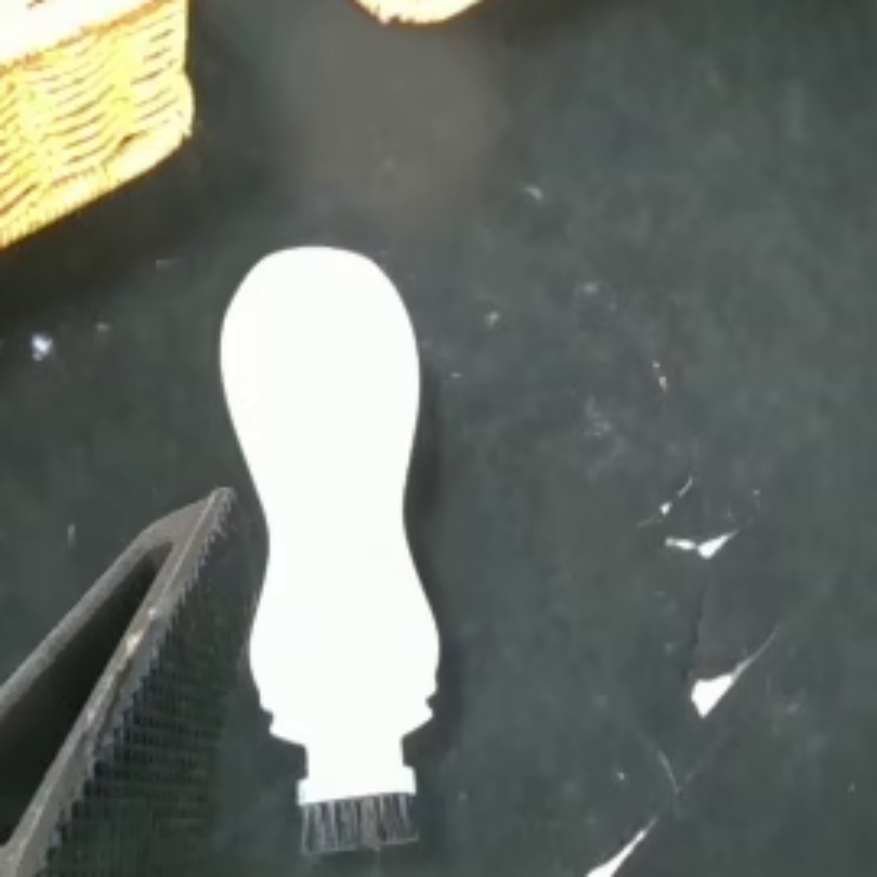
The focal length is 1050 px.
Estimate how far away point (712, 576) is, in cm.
30.4
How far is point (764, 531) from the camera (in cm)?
31.5
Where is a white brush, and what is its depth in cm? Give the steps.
Pixel: (316, 342)
Endpoints: (308, 248), (368, 846)
Size in pixels = sqrt((368 - 308)**2 + (846 - 248)**2) = 601 px
Actual size ~ 14.8 cm
Depth = focal length * actual size / size in pixels = 1050 * 14.8 / 601 = 25.9 cm
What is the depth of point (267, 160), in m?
0.303
